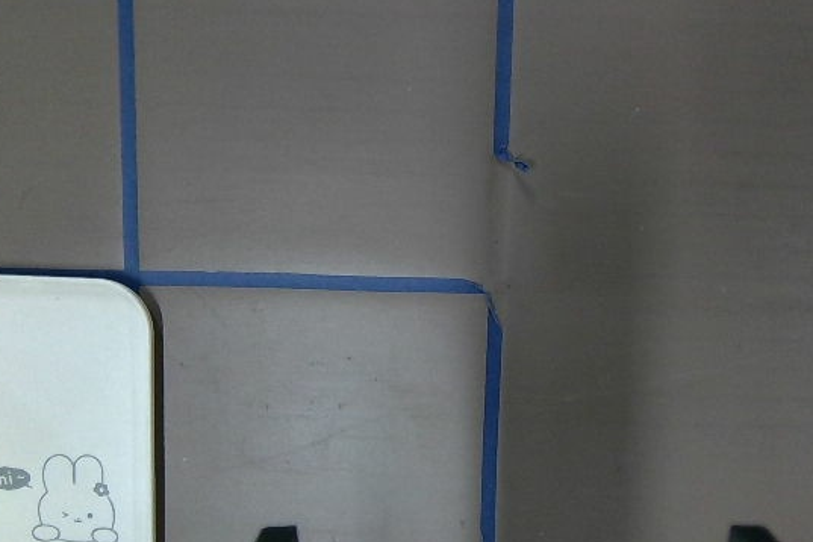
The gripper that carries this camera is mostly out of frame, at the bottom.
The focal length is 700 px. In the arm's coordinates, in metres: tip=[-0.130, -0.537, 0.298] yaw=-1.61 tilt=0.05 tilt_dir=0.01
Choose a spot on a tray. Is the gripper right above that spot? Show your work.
Tray: at (62, 408)
Going straight down, the gripper lands at: (489, 343)
Error right in the picture: about -0.289 m
Error up in the picture: about -0.038 m
Picture right, in the arm's axes = (cos(yaw), sin(yaw)) = (cos(-1.61), sin(-1.61)) = (-0.039, -0.999)
Picture up, in the arm's axes = (-sin(yaw), cos(yaw)) = (0.999, -0.039)
Move = error right * picture right + error up * picture up = -0.289 * (-0.039, -0.999) + (-0.038) * (0.999, -0.039) = (-0.027, 0.290) m
Goal = tip + move = (-0.130, -0.537) + (-0.027, 0.290) = (-0.157, -0.247) m
Length of the move = sqrt((-0.027)^2 + 0.290^2) = 0.291 m
Lined up (within 0.02 m)? 0.291 >= 0.02, so no
